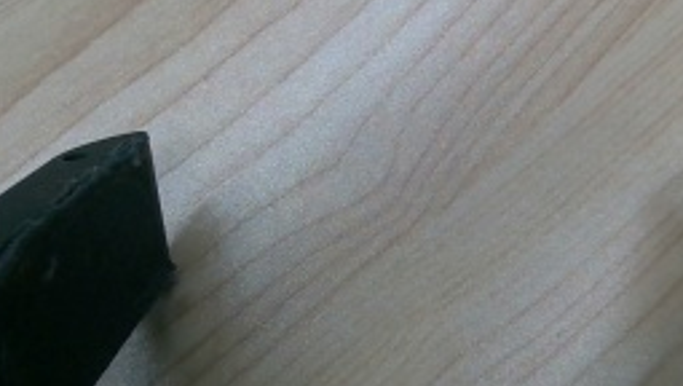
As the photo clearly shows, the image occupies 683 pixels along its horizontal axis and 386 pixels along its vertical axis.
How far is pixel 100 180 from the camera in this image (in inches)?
2.98

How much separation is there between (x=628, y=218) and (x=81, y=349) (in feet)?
0.295

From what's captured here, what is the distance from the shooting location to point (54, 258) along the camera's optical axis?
0.068 m

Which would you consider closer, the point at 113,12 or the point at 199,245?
the point at 199,245

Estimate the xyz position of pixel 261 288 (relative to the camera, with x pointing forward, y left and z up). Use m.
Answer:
(0.104, 0.014, -0.017)

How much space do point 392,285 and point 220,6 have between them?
71mm

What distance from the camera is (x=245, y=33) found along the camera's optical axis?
12.4 centimetres

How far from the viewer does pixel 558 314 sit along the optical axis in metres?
0.098

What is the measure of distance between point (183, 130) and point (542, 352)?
78 mm

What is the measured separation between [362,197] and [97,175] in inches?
1.88

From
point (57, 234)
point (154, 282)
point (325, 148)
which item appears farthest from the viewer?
point (325, 148)

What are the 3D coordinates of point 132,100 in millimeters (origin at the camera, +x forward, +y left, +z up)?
(120, 41, 19)

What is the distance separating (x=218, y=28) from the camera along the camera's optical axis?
0.125 meters

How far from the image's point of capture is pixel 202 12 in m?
0.127

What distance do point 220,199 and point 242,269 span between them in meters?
0.014

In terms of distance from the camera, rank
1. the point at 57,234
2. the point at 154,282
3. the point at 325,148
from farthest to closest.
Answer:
the point at 325,148 > the point at 154,282 > the point at 57,234

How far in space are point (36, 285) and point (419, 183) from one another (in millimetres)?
65

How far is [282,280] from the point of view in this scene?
104 mm

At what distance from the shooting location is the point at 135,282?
8.3 cm

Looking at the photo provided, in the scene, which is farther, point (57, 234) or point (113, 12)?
point (113, 12)

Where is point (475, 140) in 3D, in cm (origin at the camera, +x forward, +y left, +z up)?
(11.1, -2.6, 1.0)

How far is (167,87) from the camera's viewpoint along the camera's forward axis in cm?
12.1

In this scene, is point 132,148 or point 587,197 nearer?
point 132,148
